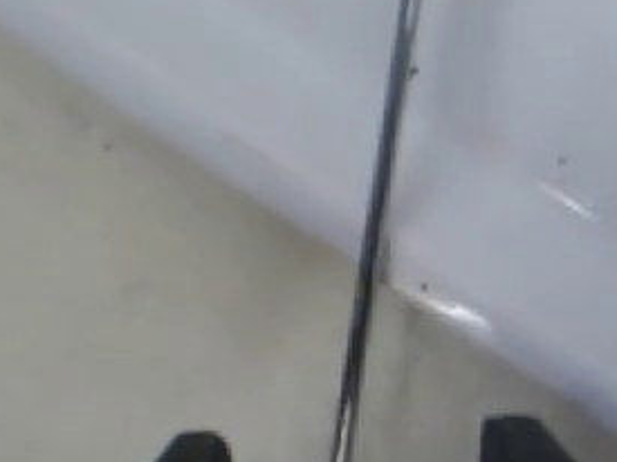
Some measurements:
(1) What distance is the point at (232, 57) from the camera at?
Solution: About 127 mm.
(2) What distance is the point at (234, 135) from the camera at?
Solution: About 127 mm.
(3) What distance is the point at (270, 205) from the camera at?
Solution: About 130 mm.
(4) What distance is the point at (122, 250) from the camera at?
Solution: About 143 mm.
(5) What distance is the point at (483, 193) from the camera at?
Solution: About 130 mm.
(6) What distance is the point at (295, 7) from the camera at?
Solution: About 125 mm.
